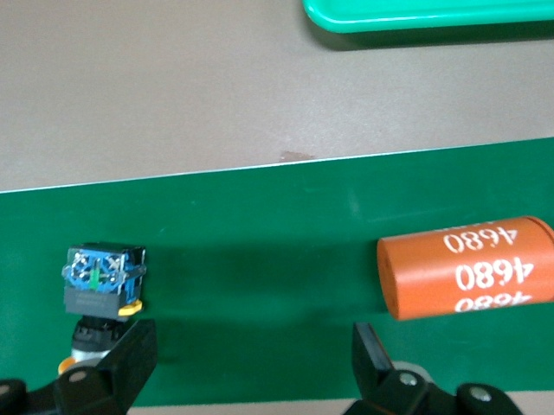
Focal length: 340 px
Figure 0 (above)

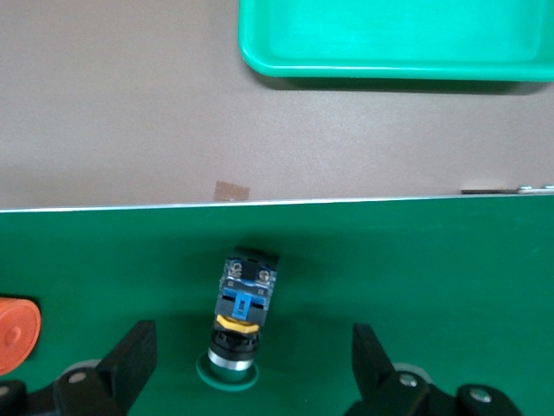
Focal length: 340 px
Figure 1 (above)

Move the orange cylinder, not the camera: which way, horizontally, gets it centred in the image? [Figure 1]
right
